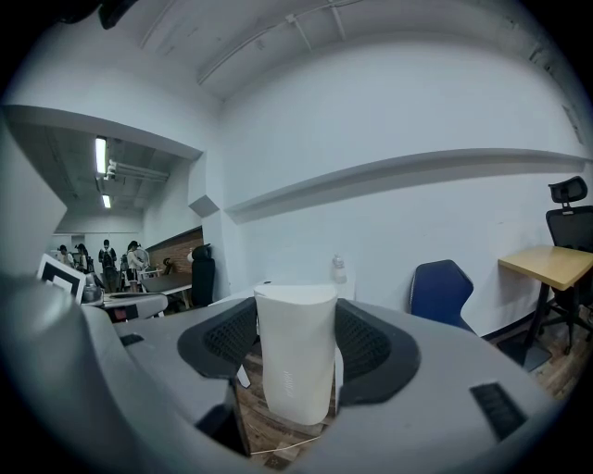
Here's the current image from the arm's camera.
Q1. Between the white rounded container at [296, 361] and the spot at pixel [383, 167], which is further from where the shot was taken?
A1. The spot at pixel [383, 167]

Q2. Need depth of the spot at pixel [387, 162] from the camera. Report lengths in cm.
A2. Approx. 68 centimeters

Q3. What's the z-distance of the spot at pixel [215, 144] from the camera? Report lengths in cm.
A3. Approx. 120 centimeters

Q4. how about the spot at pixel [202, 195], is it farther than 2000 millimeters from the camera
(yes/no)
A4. No

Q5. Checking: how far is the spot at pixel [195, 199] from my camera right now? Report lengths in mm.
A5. Approx. 1180 millimeters

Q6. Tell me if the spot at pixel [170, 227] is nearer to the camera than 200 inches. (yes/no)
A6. Yes

